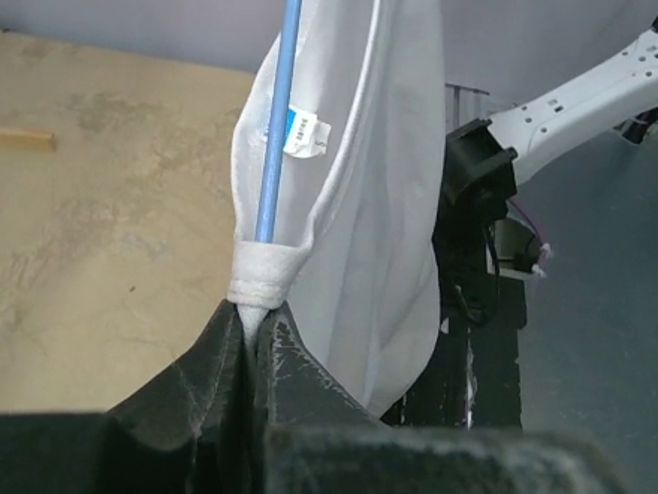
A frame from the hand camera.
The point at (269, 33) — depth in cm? 85.3 cm.
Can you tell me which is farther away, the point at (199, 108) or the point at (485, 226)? The point at (199, 108).
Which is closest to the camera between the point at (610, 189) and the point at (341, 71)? The point at (341, 71).
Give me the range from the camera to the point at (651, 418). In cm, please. 58.5 cm.
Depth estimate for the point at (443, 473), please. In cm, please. 3.2 cm.
